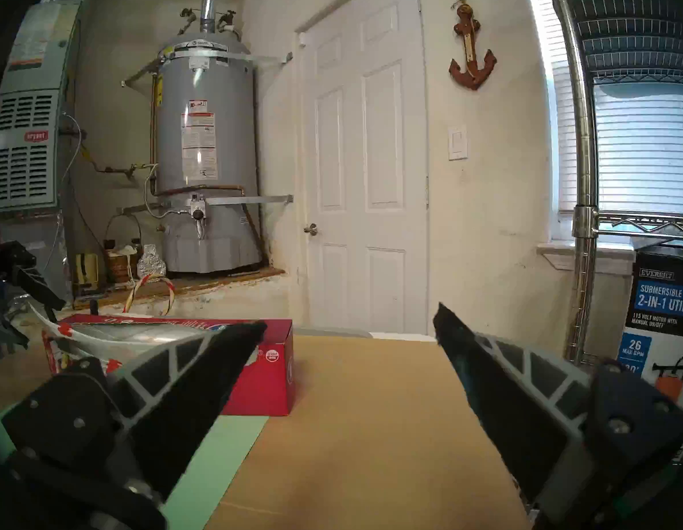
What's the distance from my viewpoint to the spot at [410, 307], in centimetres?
About 118.4 centimeters
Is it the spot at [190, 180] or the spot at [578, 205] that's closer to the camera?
The spot at [578, 205]
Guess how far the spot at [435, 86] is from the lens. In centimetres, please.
About 92.7 centimeters
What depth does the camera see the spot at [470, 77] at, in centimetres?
About 81.2 centimeters
